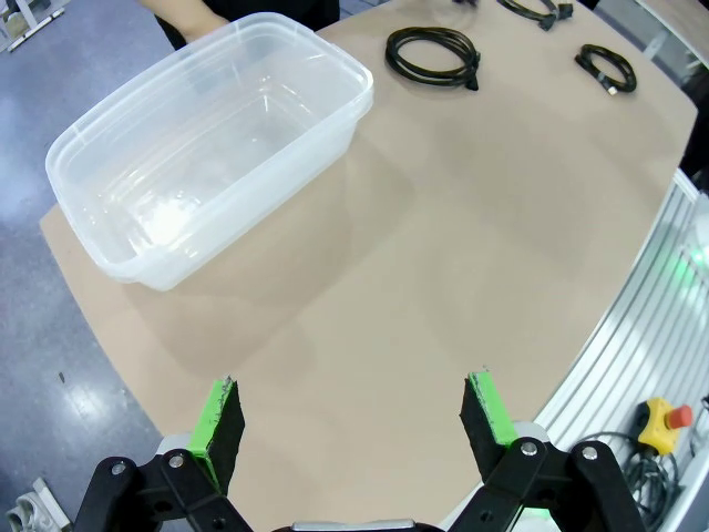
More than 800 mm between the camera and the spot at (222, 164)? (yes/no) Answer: No
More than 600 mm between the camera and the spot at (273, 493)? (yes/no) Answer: No
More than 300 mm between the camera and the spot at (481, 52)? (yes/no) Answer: Yes
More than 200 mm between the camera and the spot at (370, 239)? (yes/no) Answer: Yes
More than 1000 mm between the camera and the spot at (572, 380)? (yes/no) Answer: No
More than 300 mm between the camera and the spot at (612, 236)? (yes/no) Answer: Yes
